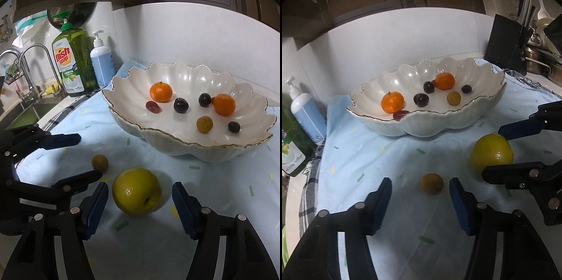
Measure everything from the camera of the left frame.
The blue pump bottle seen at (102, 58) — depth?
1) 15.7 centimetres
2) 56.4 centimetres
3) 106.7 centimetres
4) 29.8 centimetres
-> 4) 29.8 centimetres
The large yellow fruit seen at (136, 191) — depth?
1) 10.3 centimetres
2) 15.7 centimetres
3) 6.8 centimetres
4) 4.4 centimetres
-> 1) 10.3 centimetres
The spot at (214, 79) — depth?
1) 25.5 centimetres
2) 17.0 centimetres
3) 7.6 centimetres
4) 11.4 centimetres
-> 1) 25.5 centimetres
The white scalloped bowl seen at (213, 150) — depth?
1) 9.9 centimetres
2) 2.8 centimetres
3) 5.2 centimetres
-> 1) 9.9 centimetres
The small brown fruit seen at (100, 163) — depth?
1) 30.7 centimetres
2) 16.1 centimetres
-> 2) 16.1 centimetres
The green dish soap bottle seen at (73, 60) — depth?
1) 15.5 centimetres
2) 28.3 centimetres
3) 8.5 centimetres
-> 2) 28.3 centimetres
